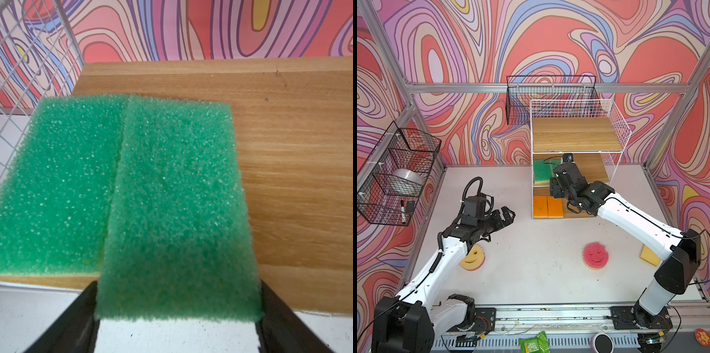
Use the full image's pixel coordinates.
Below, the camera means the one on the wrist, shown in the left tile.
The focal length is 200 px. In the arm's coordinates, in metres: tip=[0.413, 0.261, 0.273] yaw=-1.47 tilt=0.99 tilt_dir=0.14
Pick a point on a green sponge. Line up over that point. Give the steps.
Green sponge: pixel (177, 199)
Spot straight below the gripper: (172, 289)
Offset right in the image: about 0.005 m
Offset up in the image: about 0.037 m
Image right, in the arm's axes = (cos(yaw), sin(yaw)) = (cos(-1.47), sin(-1.47)) = (0.101, -0.995)
Image up, in the arm's axes = (-sin(yaw), cos(yaw)) = (0.995, 0.101)
Move = offset right * image right + offset up * image up = 0.005 * (0.101, -0.995) + 0.037 * (0.995, 0.101) = (0.037, -0.001) m
Goal = tip + move = (0.413, 0.261) + (0.037, -0.001) = (0.450, 0.260) m
Distance to move = sqrt(0.037^2 + (-0.001)^2) = 0.037 m
Lined up before moving (within 0.02 m)? 0.037 >= 0.02, so no
